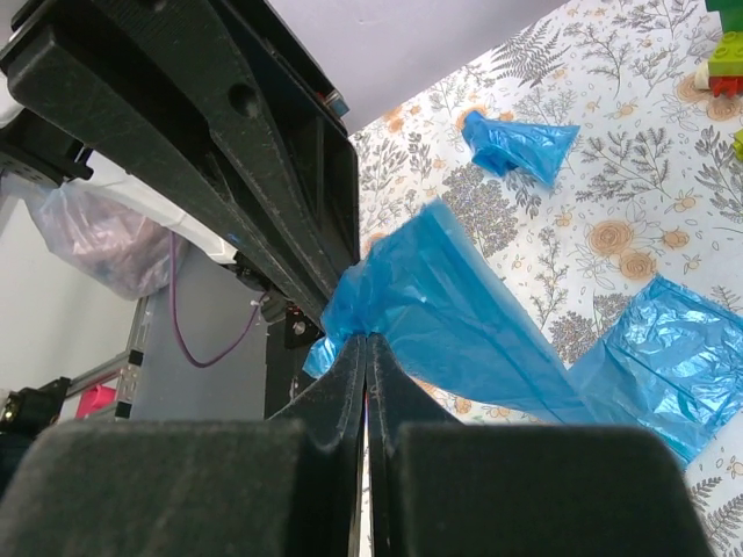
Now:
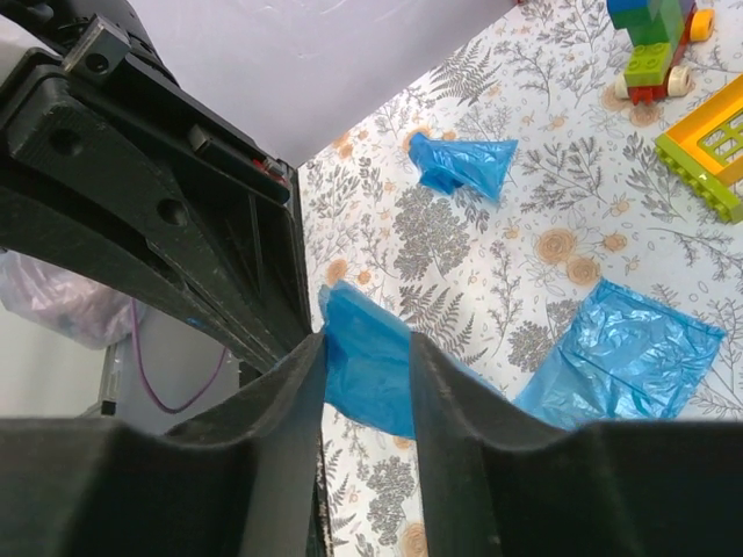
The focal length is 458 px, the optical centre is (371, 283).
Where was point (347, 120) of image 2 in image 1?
[401, 93]
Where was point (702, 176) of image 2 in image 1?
out of view
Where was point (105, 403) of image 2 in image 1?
[133, 352]
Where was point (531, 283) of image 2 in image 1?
[579, 273]
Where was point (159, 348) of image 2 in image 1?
[190, 305]
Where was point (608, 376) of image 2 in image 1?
[654, 375]
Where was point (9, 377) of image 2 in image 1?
[43, 320]
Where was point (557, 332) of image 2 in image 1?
[603, 325]
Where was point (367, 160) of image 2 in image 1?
[417, 136]
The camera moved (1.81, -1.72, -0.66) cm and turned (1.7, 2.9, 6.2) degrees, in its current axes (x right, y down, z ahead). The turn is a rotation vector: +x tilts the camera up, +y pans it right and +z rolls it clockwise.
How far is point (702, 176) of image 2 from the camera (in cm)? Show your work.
Same point in image 1: out of view, so can't triangulate
Depth by eye: about 37.6 cm
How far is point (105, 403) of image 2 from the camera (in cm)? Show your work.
Same point in image 1: (133, 352)
Lens distortion: small
Without the rotation = (133, 352) rotated by (-1.7, -2.9, -6.2) degrees = (111, 396)
Parallax in y = 396 - 403 = -7 px, too small to triangulate
Depth by eye: about 90.4 cm
